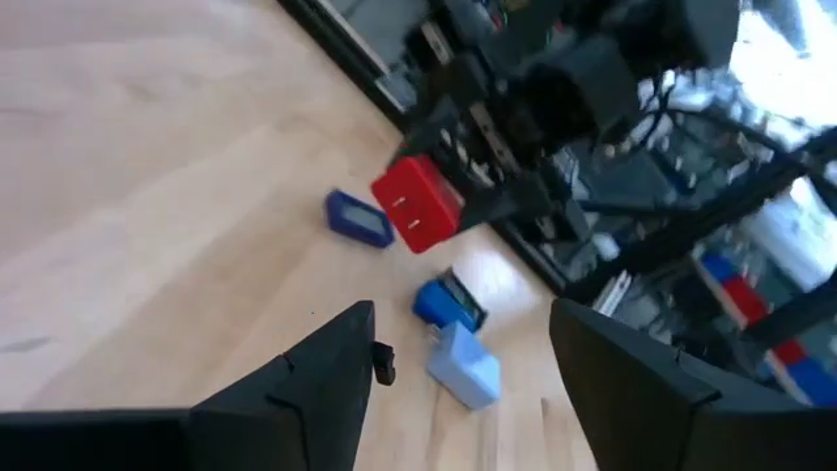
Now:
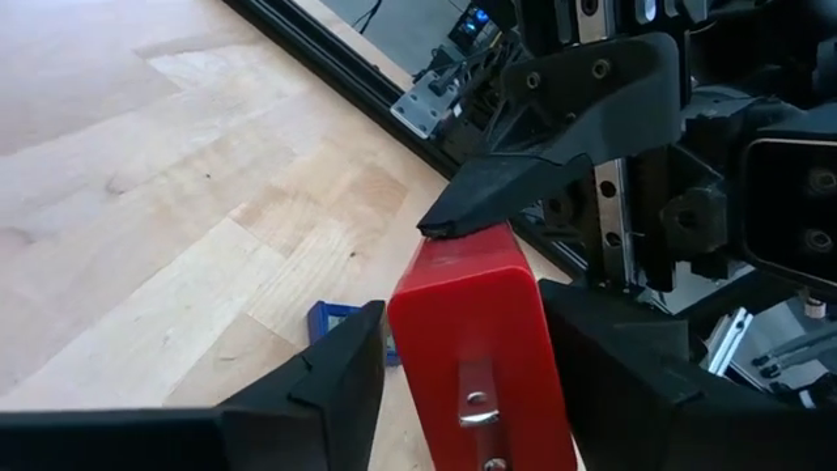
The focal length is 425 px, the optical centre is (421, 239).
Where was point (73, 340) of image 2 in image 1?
[186, 166]
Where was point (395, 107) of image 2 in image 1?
[378, 81]
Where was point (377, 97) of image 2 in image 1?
[366, 71]
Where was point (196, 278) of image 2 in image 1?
[253, 154]
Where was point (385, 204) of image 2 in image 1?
[371, 149]
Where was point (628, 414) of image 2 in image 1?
on the gripper
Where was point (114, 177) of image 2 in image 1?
[193, 74]
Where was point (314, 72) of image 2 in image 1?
[317, 42]
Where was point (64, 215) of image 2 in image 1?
[167, 89]
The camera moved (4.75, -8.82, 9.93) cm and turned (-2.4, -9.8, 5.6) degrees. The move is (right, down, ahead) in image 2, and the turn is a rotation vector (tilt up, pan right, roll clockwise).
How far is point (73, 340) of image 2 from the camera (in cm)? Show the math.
Match in image 1: (186, 166)
Lens distortion: small
Without the rotation = (186, 166) rotated by (2.4, 9.8, -5.6) degrees = (266, 172)
Parallax in x = 266 - 73 = 193 px
Pixels from centre = 266 - 421 = -155 px
Depth = (focal length * move right - pixels from centre * move ahead) / parallax = (425 * 4.75 - (-155) * 9.93) / 193 = (2018.75 - (-1539.15)) / 193 = 3557.9 / 193 = 18.4 cm
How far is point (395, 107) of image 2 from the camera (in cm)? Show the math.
Match in image 1: (378, 81)
Lens distortion: small
Without the rotation = (378, 81) rotated by (2.4, 9.8, -5.6) degrees = (434, 63)
Parallax in y = 63 - 107 = -44 px
Pixels from centre = 63 - 239 = -176 px
Depth = (focal length * move down - pixels from centre * move ahead) / parallax = (425 * (-8.82) - (-176) * 9.93) / (-44) = (-3748.5 - (-1747.68)) / (-44) = -2000.82 / (-44) = 45.5 cm
